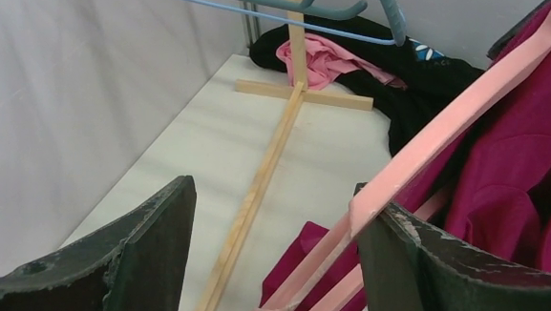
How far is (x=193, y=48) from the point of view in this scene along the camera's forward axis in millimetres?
790

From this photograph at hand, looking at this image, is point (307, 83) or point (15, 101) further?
point (307, 83)

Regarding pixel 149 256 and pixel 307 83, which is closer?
pixel 149 256

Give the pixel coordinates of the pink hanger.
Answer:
[479, 98]

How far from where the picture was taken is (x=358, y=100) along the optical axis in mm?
752

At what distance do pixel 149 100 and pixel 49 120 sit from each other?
190mm

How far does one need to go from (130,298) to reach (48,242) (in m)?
0.621

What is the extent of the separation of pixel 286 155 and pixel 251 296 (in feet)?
0.807

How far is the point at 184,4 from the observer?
0.735m

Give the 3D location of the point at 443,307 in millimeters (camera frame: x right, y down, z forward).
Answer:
(27, 24, 66)

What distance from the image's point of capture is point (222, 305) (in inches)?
21.46

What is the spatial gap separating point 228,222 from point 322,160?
0.186 metres

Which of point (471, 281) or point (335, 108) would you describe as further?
point (335, 108)

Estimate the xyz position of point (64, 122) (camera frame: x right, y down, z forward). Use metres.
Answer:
(-0.297, -0.047, 0.579)

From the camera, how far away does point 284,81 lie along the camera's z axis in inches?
32.82

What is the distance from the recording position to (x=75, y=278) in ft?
0.224

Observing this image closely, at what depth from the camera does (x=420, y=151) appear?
122mm

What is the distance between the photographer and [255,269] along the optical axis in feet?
1.883
